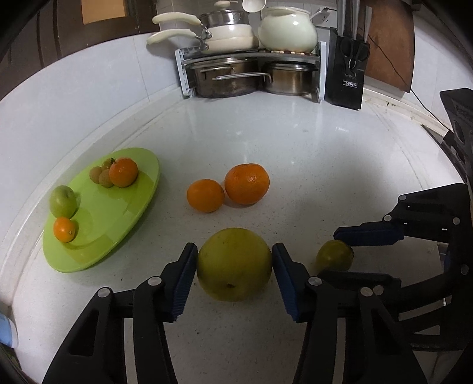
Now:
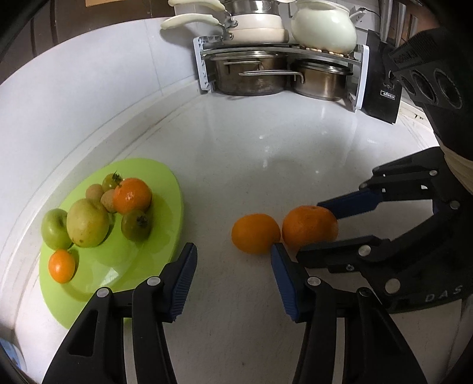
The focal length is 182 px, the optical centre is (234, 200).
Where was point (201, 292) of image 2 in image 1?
[170, 231]
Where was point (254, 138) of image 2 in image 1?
[222, 128]
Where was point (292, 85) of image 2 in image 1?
[263, 85]
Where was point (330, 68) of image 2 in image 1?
[296, 66]
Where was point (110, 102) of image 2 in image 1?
[105, 107]
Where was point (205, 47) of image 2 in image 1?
[185, 58]
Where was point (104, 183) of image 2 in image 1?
[103, 166]
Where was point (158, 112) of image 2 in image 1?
[146, 115]
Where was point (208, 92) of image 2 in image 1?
[190, 96]
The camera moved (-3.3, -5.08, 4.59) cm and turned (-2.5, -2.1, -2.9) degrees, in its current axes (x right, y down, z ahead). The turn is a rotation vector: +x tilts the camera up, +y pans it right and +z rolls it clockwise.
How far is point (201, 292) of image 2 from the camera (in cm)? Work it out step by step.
Match in image 1: (170, 231)
Lens distortion: too large to triangulate
Depth ~ 12.5 cm
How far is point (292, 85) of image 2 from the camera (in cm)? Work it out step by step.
Match in image 1: (263, 85)
Lens distortion: too large to triangulate
Depth ~ 39.7 cm
